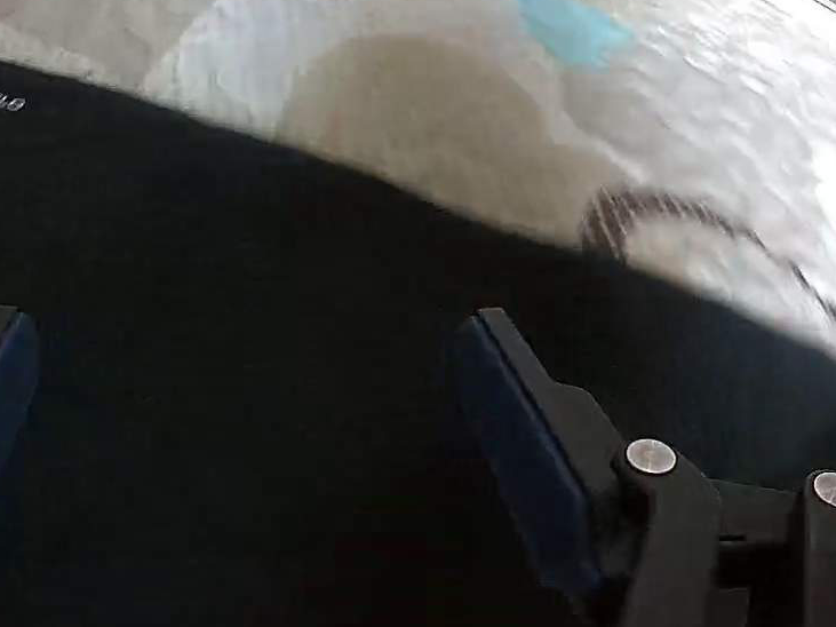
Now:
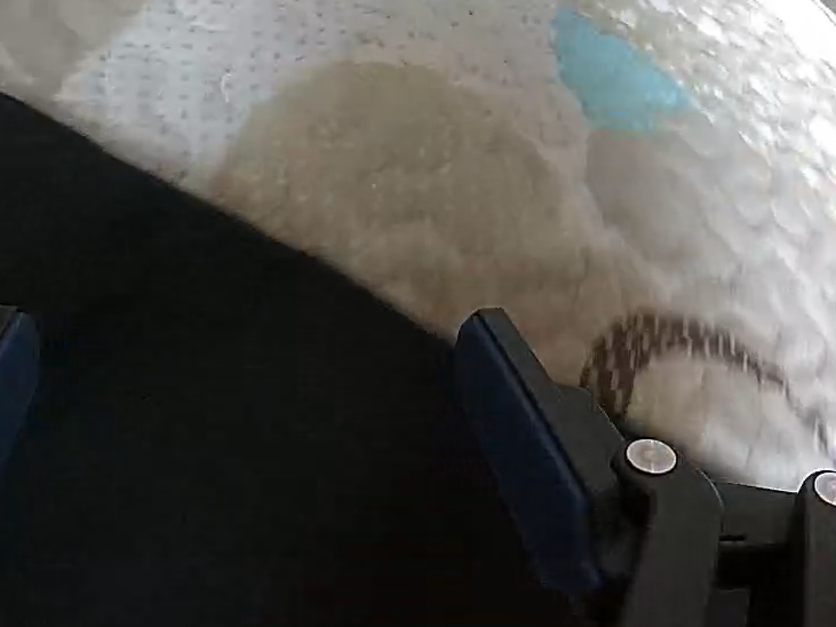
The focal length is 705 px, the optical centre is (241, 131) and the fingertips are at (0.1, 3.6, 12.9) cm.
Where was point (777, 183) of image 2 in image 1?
[725, 93]
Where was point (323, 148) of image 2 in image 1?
[353, 99]
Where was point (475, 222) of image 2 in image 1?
[478, 138]
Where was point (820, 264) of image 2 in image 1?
[774, 149]
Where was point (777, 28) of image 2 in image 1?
out of view
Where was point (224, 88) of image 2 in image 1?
[272, 66]
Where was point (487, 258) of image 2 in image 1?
[492, 162]
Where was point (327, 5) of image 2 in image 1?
[338, 0]
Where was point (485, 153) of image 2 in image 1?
[479, 91]
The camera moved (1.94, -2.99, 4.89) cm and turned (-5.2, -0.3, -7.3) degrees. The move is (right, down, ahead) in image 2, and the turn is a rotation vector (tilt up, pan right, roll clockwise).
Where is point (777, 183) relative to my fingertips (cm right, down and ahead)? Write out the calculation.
Same point in image 1: (725, 93)
Lens distortion: too large to triangulate
Depth ≈ 18.8 cm
Right of the camera ≈ 18.1 cm
Down from the camera ≈ 1.8 cm
Offset = (right, down, depth) - fingertips = (18.1, 1.8, 18.8) - (0.1, 3.6, 12.9) = (18.0, -1.8, 5.9) cm
If I closed now, would that point be between the fingertips? no
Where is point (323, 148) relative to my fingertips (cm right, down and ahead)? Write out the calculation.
Same point in image 1: (353, 99)
Lens distortion: small
Corrected for the turn = (353, 99) rotated by (5.2, 0.3, 7.3) degrees = (365, 49)
Parallax in y = 49 - 148 = -99 px
Pixels from centre = 49 - 131 = -82 px
Depth = (focal length · move down - pixels from centre · move ahead) / parallax = (705 · (-2.99) - (-82) · 4.89) / (-99) = (-2107.95 - (-400.98)) / (-99) = -1706.97 / (-99) = 17.2 cm
Right of the camera = (x - centre x) · depth / focal length = (323 - 241) · 17.2 / 705 = 2.0 cm
Down from the camera = (y - centre y) · depth / focal length = (148 - 131) · 17.2 / 705 = 0.4 cm
Offset = (right, down, depth) - fingertips = (2.0, 0.4, 17.2) - (0.1, 3.6, 12.9) = (1.9, -3.2, 4.3) cm
If I closed now, would that point be between the fingertips? no
